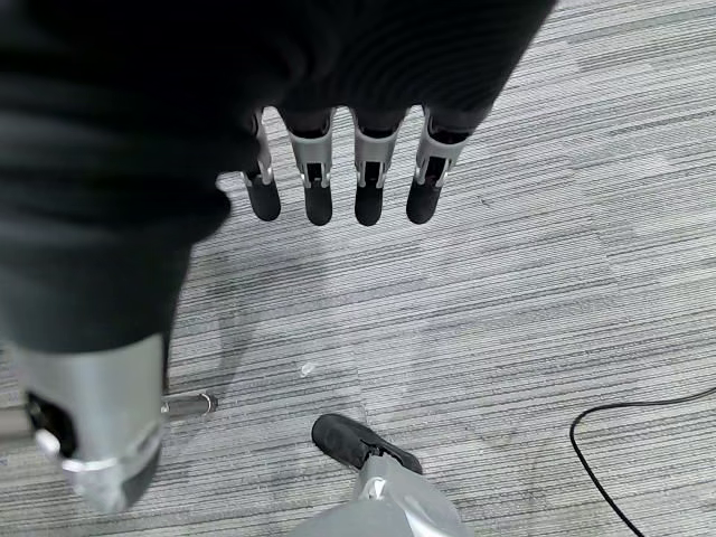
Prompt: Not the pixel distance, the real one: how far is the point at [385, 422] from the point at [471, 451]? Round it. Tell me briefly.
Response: Close to 14 centimeters.

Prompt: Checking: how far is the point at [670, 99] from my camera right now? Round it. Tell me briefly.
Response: Looks like 65 centimeters.

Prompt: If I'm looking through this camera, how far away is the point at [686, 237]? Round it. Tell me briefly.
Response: Depth: 58 centimeters.

